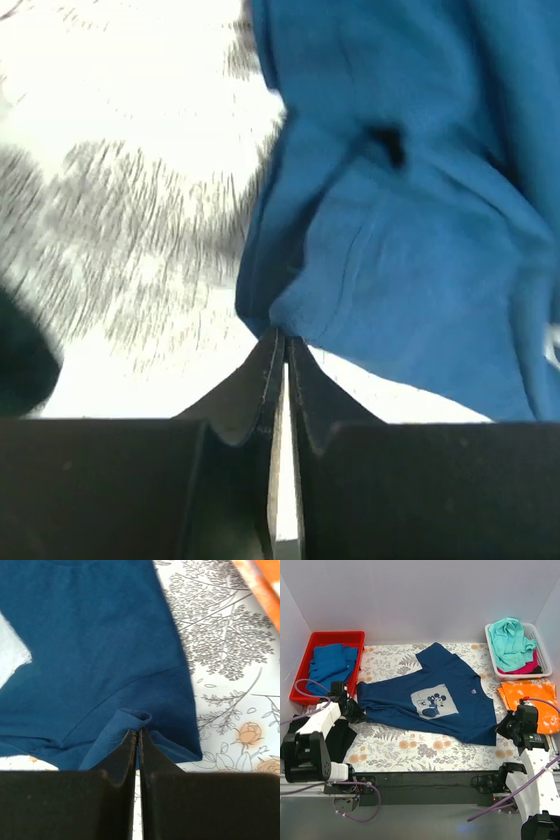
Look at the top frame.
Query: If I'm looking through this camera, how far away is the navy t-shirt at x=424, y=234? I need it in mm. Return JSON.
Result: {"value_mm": 195}
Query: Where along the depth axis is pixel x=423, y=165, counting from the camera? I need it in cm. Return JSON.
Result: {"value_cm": 16.8}
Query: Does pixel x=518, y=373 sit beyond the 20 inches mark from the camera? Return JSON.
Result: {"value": false}
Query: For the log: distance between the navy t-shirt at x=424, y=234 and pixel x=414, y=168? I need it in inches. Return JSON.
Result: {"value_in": 1.4}
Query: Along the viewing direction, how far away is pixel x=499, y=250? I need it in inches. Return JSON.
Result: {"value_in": 8.6}
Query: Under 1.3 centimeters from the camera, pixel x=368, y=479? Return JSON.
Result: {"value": false}
